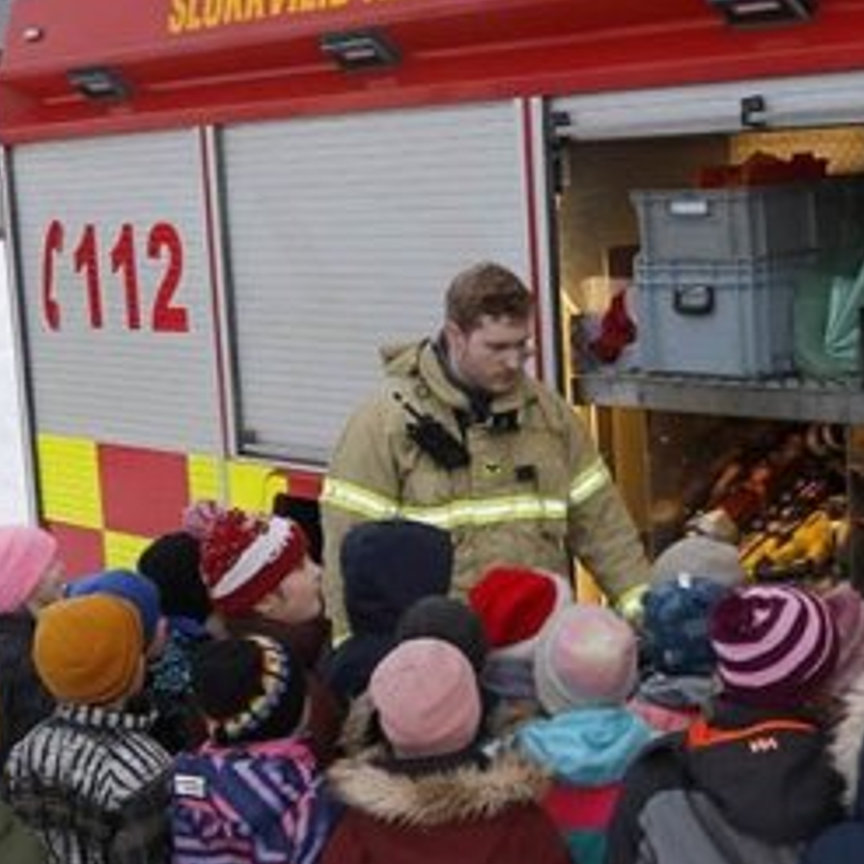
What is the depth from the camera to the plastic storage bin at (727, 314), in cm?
432.0
